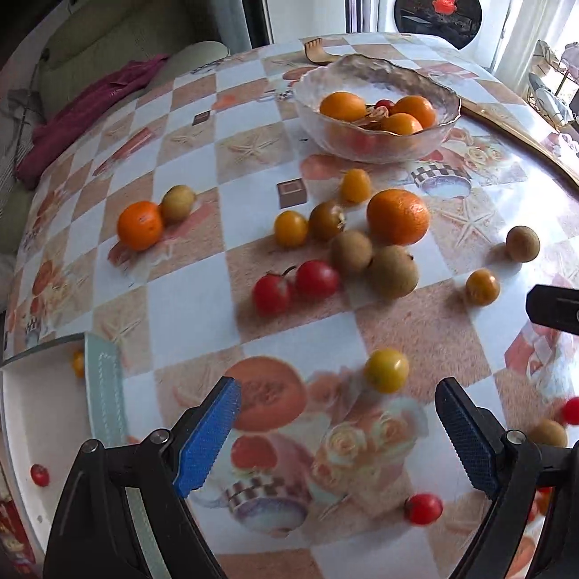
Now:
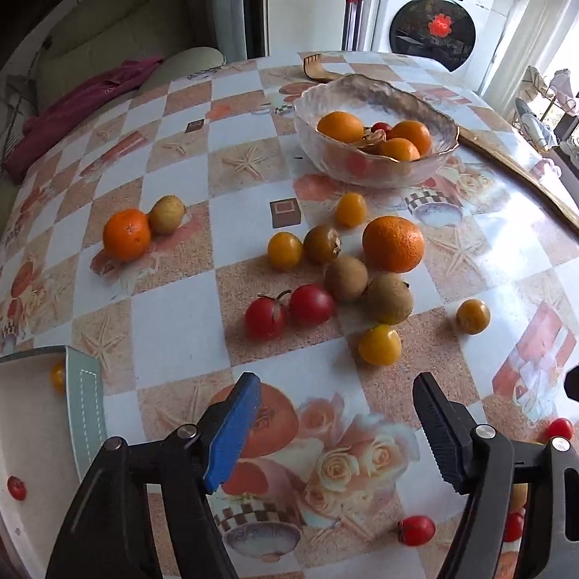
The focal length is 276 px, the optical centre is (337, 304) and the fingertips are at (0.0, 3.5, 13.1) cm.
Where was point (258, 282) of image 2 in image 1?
[266, 261]
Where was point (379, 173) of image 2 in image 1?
[382, 148]
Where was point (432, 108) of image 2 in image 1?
[434, 82]
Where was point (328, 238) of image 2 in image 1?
[332, 214]
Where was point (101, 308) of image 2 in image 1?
[119, 296]
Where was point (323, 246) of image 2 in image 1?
[327, 222]
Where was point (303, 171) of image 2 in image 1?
[309, 152]
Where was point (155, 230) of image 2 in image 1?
[167, 219]
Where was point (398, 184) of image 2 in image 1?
[403, 159]
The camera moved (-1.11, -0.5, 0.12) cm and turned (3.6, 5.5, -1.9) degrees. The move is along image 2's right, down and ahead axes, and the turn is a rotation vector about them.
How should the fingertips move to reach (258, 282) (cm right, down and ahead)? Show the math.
In image 1: (266, 261)
Lens distortion: small
Without the rotation = (266, 261) rotated by (-3.6, -5.5, 1.9) degrees = (239, 275)
Parallax in x = 239 − 258 = -19 px
Pixels from centre = 239 − 337 = -98 px
Depth = (focal length × move right − pixels from centre × move ahead) / parallax = (276 × (-1.11) − (-98) × 0.12) / (-19) = (-306.36 − (-11.76)) / (-19) = -294.6 / (-19) = 15.5 cm
Right of the camera ≈ -4.6 cm
Down from the camera ≈ -1.3 cm
From the fingertips = (right, down, depth) − fingertips = (-4.6, -1.3, 15.5) − (0.0, 3.5, 13.1) = (-4.6, -4.8, 2.4) cm
Would closing now pinch that exact spot? no
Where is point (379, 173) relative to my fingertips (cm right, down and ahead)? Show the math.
In image 1: (382, 148)
Lens distortion: too large to triangulate
Estimated depth ≈ 16.1 cm
Right of the camera ≈ 2.7 cm
Down from the camera ≈ -8.4 cm
From the fingertips = (right, down, depth) − fingertips = (2.7, -8.4, 16.1) − (0.0, 3.5, 13.1) = (2.7, -11.9, 3.0) cm
Would closing now pinch that exact spot? no
